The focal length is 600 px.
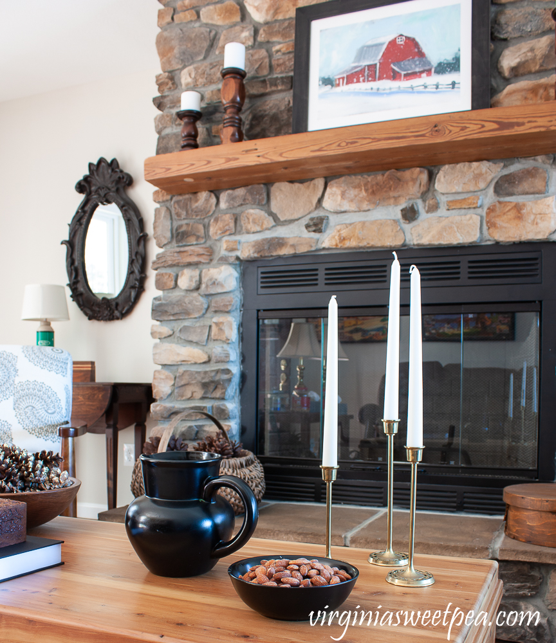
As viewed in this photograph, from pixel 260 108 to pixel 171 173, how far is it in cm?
46

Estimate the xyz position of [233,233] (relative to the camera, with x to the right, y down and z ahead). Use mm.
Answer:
(-183, -364, 2475)

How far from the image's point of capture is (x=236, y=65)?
92.4 inches

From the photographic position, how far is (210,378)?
2457 mm

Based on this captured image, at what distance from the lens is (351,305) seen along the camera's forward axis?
233 cm

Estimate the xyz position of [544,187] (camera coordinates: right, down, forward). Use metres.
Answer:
(0.92, -0.46, 2.05)

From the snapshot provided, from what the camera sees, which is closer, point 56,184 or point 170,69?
point 170,69

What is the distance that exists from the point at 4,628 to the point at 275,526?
1313 mm

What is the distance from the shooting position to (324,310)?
239 centimetres

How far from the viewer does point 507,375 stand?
2.16 m

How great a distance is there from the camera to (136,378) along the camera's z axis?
3.46 metres

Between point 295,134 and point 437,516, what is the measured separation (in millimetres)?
1494

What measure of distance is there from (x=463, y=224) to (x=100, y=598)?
1787 millimetres

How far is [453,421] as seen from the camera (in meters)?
2.21

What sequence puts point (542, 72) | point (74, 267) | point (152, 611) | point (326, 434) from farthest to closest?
point (74, 267) → point (542, 72) → point (326, 434) → point (152, 611)

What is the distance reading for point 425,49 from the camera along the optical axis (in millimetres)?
2170

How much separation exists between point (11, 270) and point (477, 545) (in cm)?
332

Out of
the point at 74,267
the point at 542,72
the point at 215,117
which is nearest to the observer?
the point at 542,72

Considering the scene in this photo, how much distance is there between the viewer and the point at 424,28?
2.18 m

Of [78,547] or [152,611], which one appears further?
[78,547]

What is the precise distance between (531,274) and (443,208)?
39cm

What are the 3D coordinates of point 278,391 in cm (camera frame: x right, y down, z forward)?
(0, 29, 246)

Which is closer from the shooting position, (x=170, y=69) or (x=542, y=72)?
(x=542, y=72)
